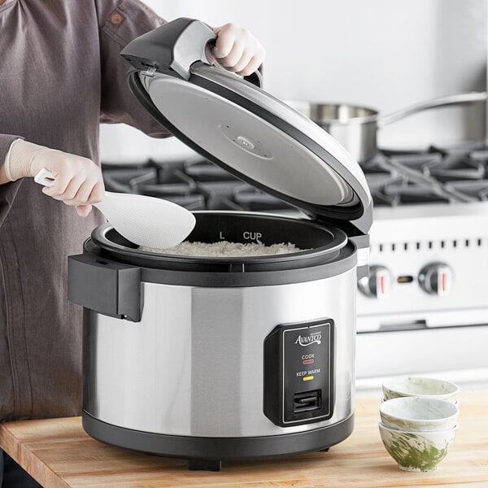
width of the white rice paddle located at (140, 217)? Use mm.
Best guess: 65mm.
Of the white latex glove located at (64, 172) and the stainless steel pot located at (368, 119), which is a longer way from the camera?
The stainless steel pot is deeper.
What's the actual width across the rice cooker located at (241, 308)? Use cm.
Best guess: 37.4cm.
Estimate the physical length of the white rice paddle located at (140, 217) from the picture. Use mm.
close to 227mm
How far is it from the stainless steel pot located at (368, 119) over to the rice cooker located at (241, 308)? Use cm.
About 155.4cm.
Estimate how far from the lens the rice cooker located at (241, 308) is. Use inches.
Depth: 81.8in.
